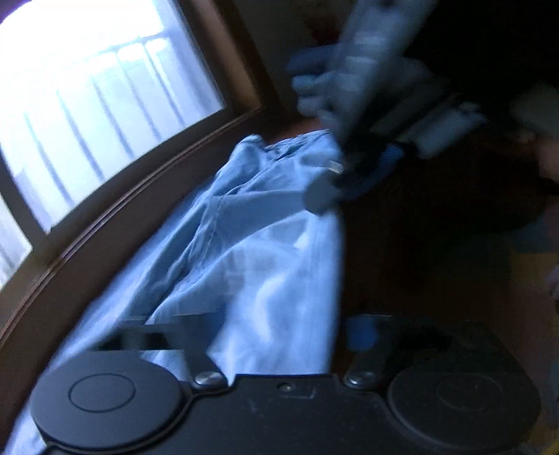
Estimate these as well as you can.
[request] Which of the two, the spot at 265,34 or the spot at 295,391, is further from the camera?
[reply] spot at 265,34
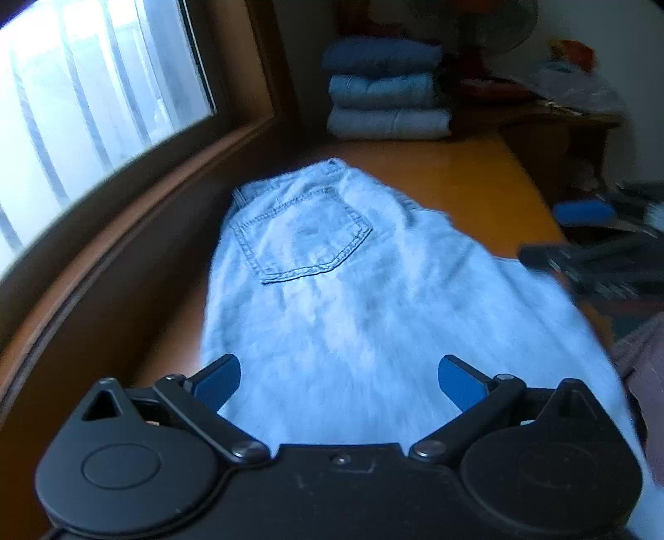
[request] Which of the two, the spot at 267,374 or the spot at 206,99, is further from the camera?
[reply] spot at 206,99
